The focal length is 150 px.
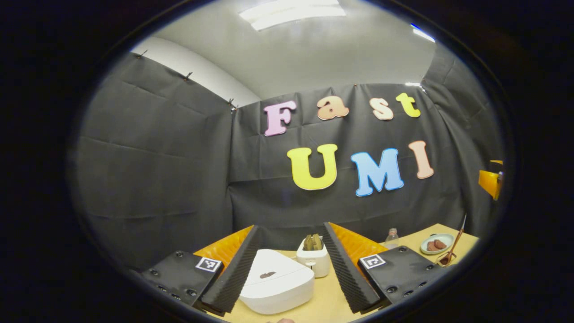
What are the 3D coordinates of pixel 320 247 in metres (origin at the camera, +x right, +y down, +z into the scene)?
(0.149, 0.431, 0.534)

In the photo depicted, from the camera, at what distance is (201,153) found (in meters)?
0.97

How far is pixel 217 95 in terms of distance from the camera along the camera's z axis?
1.24 metres

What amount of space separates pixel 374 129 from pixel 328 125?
1.150 ft

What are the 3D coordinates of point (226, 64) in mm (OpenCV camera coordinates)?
(-1209, -2231, 2013)

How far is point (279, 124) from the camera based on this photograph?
3.861 ft

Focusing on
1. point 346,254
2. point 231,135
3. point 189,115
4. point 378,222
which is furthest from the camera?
point 231,135

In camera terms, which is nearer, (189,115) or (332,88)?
(189,115)

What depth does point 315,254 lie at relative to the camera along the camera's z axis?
46.2cm

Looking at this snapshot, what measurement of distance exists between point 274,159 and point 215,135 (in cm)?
60.0

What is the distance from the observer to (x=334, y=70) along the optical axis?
210.7 cm

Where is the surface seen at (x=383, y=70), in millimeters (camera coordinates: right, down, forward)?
(1829, -2014, 1698)

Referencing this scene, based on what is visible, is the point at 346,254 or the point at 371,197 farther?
the point at 371,197

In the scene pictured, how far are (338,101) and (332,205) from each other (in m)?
0.90

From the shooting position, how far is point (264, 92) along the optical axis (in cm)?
301.2

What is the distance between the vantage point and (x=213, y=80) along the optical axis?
1.87 meters

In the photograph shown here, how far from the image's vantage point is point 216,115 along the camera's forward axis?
119.0 centimetres

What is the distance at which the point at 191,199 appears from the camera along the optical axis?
0.80 metres

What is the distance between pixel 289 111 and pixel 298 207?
35.22 inches

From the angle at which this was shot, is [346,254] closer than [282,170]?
Yes

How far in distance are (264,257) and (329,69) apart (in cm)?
311.0

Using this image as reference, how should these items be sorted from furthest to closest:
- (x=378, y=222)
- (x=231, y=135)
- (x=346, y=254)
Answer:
(x=231, y=135), (x=378, y=222), (x=346, y=254)

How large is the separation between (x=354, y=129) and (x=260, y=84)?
2.71m
